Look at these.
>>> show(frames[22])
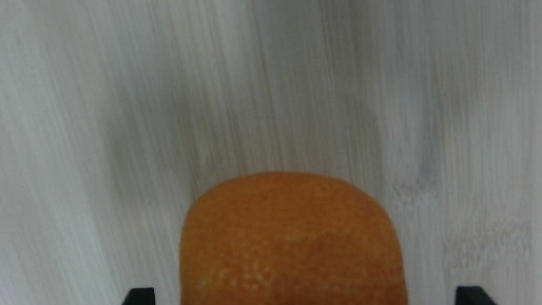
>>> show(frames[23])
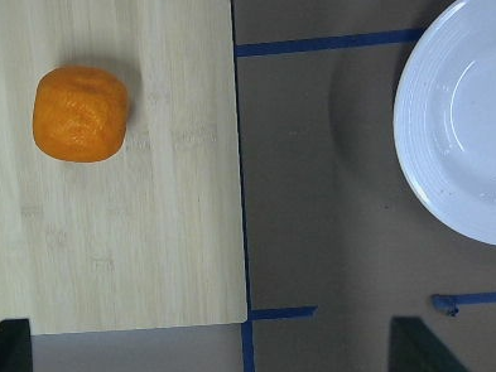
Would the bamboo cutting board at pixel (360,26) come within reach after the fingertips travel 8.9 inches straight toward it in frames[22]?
yes
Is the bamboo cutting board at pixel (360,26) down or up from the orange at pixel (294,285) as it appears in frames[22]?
up
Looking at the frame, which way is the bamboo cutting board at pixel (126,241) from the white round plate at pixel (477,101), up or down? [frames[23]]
down
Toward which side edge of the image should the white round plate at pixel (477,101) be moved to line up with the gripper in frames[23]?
left
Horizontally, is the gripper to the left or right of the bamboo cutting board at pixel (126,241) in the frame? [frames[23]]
right
